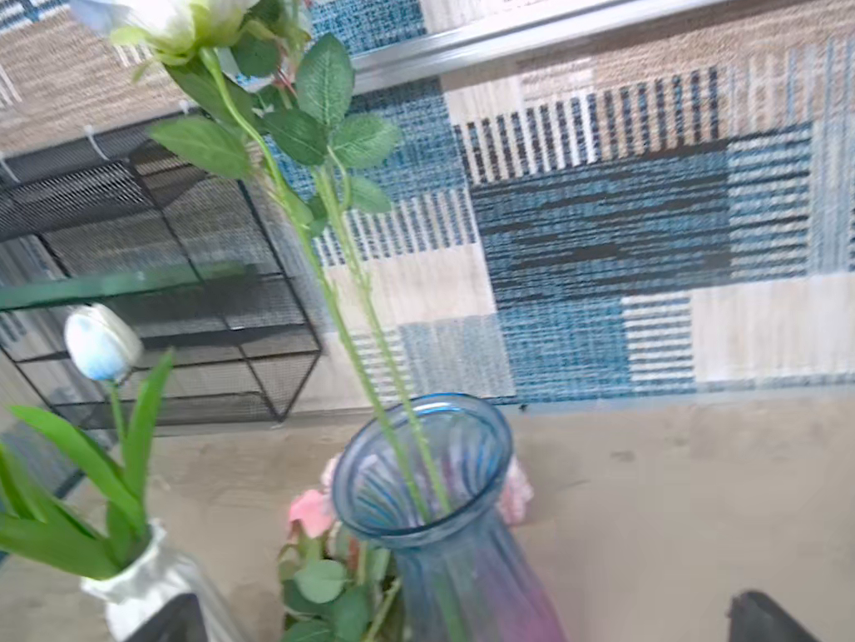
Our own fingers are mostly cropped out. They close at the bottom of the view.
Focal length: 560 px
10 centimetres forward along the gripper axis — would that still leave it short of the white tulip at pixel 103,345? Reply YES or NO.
YES.
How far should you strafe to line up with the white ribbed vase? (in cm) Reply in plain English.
About 20.2 centimetres left.
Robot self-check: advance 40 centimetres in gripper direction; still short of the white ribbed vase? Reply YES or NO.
NO.
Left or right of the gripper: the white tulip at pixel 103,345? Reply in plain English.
It's left for the white tulip at pixel 103,345.
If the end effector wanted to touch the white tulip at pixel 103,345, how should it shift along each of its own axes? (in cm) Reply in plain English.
The gripper should go 22.7 centimetres left, 8.2 centimetres down and 23.6 centimetres forward.
